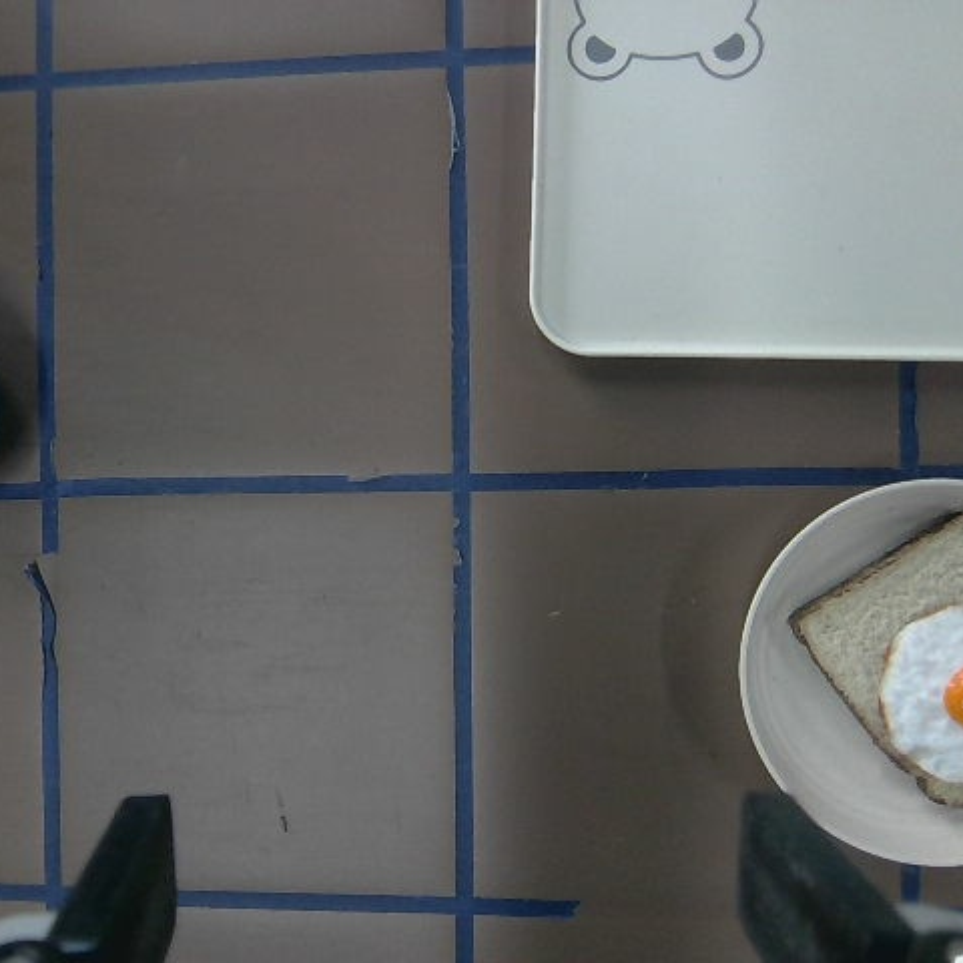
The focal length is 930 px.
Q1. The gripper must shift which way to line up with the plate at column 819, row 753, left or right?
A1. right

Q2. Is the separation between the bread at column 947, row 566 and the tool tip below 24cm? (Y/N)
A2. N

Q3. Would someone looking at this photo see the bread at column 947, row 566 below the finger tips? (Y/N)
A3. N

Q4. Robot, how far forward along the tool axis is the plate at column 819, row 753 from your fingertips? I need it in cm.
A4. 33.2

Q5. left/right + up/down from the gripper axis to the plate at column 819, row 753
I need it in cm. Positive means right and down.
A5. [22.4, 12.5]

